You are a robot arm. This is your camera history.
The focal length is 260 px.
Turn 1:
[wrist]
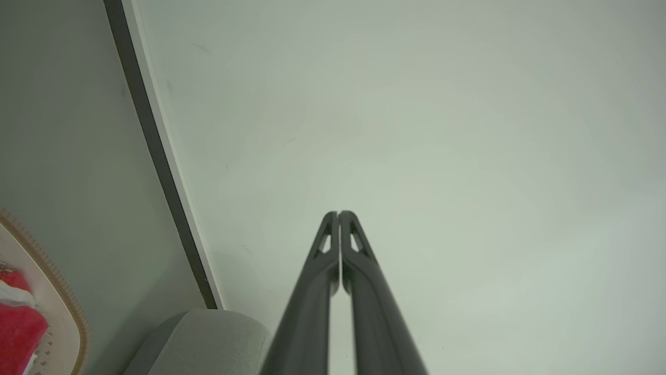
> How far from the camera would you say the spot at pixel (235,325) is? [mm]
641
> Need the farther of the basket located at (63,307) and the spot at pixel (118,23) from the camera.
spot at pixel (118,23)
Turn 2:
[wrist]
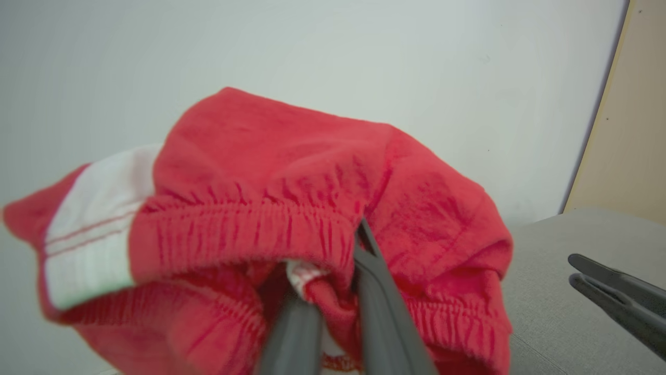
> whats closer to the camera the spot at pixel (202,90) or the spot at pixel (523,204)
spot at pixel (202,90)
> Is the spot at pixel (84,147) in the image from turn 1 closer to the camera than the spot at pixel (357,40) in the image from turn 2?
yes
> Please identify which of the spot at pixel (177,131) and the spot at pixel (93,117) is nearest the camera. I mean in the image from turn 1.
spot at pixel (93,117)
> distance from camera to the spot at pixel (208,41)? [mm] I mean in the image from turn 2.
461
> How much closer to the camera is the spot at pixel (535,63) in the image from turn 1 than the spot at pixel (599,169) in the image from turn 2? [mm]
608
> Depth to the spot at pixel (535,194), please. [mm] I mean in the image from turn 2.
1210
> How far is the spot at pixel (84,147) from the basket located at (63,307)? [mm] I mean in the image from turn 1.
314
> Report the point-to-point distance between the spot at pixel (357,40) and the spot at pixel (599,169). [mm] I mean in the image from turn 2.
1342
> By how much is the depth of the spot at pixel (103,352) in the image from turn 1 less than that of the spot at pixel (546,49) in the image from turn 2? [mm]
397
